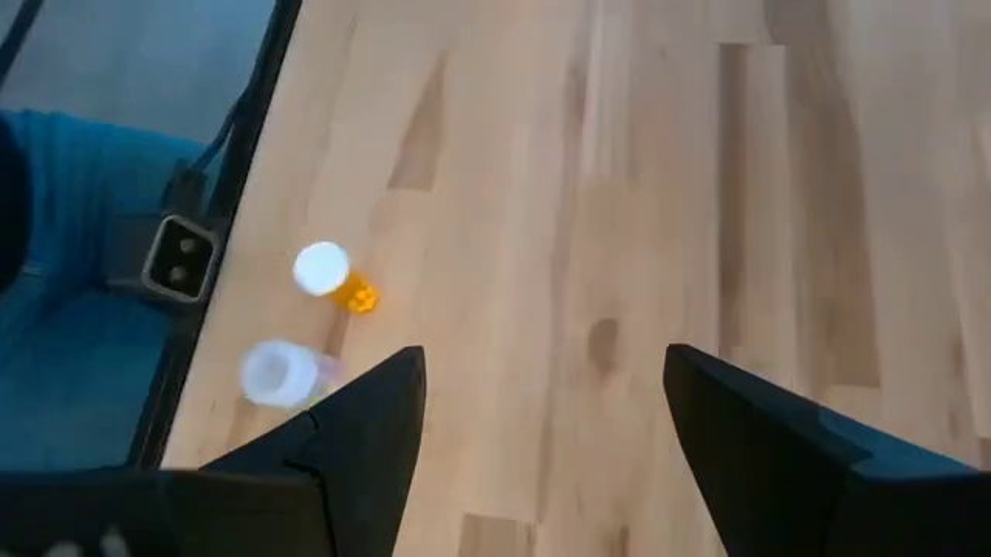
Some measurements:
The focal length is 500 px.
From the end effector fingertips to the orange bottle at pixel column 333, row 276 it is 175 millimeters.
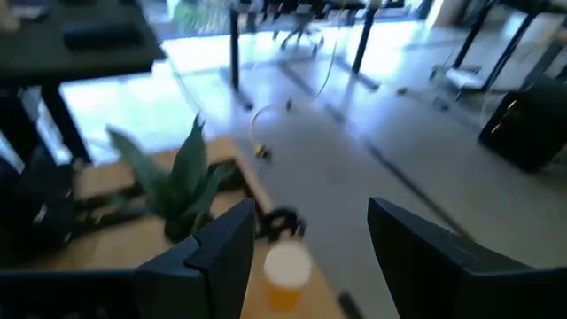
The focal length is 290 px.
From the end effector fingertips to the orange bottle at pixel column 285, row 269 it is 185 millimeters.
